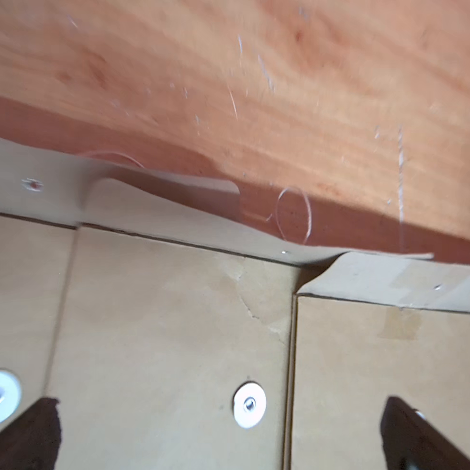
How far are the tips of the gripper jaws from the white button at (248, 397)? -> 12.8cm
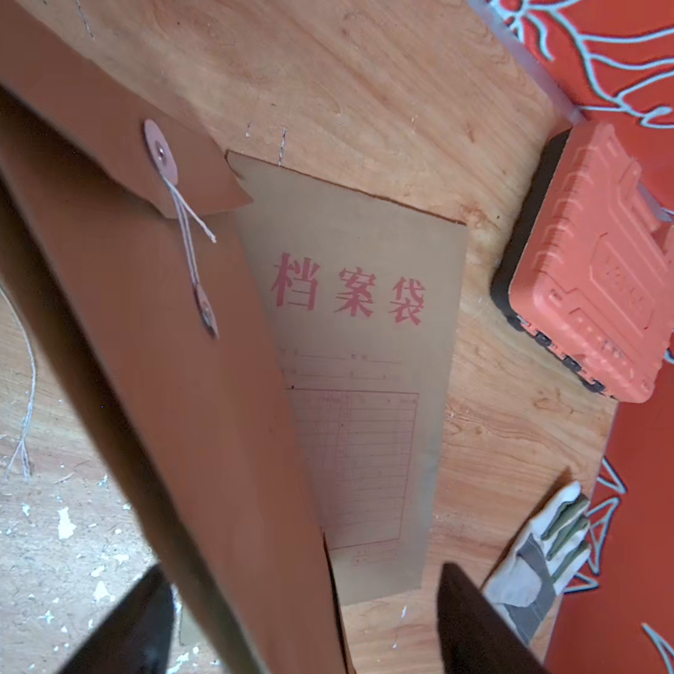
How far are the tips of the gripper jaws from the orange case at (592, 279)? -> 43.8cm
